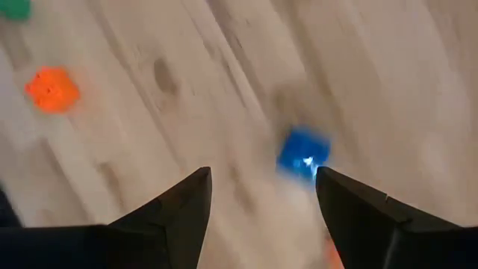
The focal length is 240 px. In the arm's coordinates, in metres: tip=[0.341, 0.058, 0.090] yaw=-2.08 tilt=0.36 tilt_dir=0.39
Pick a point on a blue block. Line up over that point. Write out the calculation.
Blue block: at (302, 152)
Spot straight below the gripper: (287, 146)
Gap right in the picture ~ 0.012 m
Gap up in the picture ~ -0.003 m
Picture right, in the arm's axes = (cos(yaw), sin(yaw)) = (cos(-2.08), sin(-2.08)) = (-0.487, -0.873)
Picture up, in the arm's axes = (-sin(yaw), cos(yaw)) = (0.873, -0.487)
Move = gap right * picture right + gap up * picture up = 0.012 * (-0.487, -0.873) + (-0.003) * (0.873, -0.487) = (-0.008, -0.009) m
New position = tip + move = (0.341, 0.058) + (-0.008, -0.009) = (0.333, 0.049) m
Length of the move = sqrt((-0.008)**2 + (-0.009)**2) = 0.012 m
Already lined up (within 0.02 m)? 0.012 < 0.02, so yes
